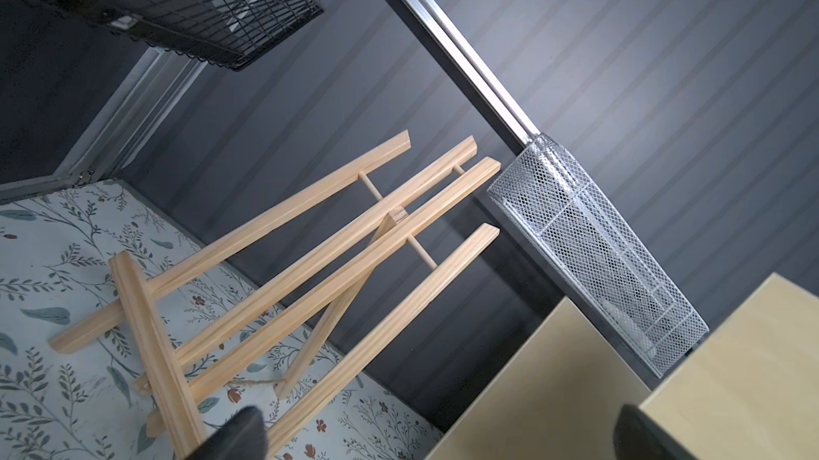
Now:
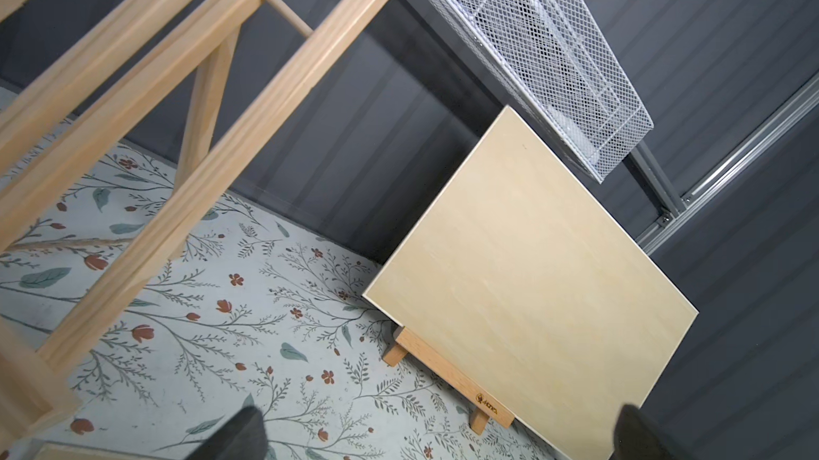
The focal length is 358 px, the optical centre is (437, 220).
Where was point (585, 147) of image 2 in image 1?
[641, 341]
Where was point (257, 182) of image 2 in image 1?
[344, 334]
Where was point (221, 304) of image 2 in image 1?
[308, 448]
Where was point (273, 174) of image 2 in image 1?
[358, 328]
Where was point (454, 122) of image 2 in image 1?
[517, 301]
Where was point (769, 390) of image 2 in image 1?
out of view
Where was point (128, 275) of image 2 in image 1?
[292, 423]
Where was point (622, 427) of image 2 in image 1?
on the gripper
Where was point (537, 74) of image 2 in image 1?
[592, 277]
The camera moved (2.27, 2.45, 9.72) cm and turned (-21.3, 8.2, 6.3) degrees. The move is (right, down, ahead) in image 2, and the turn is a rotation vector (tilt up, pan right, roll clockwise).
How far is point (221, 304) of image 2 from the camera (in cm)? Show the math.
In image 1: (308, 448)
Lens distortion: small, but non-square pixels can throw off triangulation
Estimated depth ≈ 35.9 cm
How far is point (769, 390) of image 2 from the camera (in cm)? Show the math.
In image 1: out of view, so can't triangulate
Estimated depth ≈ 61.7 cm
